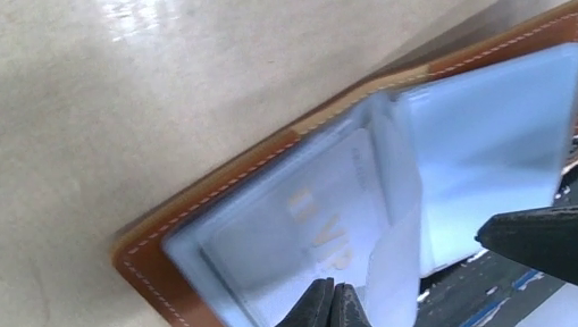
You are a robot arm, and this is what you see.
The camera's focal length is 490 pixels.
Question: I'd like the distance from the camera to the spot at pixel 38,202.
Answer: around 4.4 inches

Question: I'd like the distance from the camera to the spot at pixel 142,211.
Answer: around 5.0 inches

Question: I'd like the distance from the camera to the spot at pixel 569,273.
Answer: around 5.5 inches

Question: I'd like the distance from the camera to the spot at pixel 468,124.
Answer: around 5.9 inches

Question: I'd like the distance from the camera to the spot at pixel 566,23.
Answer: around 5.7 inches

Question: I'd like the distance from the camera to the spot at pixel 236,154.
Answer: around 5.2 inches

